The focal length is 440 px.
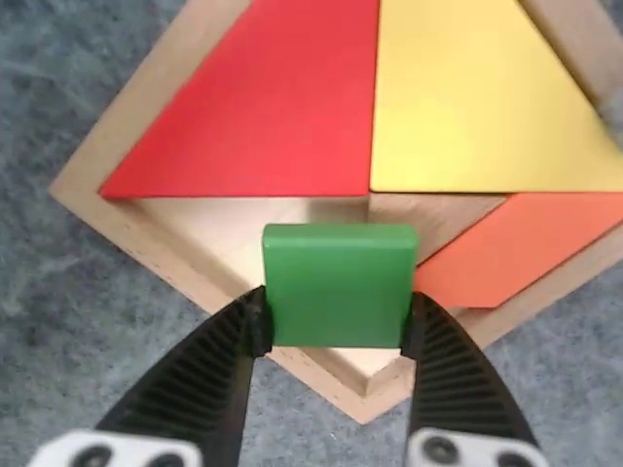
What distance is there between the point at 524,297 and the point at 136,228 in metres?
0.107

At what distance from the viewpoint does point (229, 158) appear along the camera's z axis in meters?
0.105

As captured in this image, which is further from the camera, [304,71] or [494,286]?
[494,286]

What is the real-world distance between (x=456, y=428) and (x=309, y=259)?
4.5 centimetres

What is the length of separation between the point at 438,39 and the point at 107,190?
8.5 centimetres

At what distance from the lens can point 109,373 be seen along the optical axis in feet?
0.489

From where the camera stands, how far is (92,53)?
10.4 cm

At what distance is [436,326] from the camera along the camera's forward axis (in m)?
0.105

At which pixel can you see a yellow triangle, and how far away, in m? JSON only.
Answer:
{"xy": [467, 97], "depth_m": 0.098}

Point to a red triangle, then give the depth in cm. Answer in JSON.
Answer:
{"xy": [264, 108], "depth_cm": 9.9}

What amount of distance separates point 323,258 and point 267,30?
0.165ft

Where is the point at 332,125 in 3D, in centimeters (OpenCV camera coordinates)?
(0.3, -2.5, 10.1)

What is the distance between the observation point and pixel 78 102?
10.9 centimetres

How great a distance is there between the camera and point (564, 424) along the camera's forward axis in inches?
6.29

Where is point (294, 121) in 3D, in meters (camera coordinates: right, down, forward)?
(-0.006, -0.026, 0.100)

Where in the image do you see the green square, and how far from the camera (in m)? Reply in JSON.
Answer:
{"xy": [336, 282], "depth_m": 0.104}

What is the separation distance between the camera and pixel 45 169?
11.7 centimetres

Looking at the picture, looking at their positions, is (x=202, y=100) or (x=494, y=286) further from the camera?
(x=494, y=286)

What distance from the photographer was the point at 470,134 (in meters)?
0.102

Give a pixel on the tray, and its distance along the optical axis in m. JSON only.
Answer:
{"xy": [141, 108], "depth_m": 0.101}

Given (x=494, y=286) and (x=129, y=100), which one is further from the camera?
(x=494, y=286)
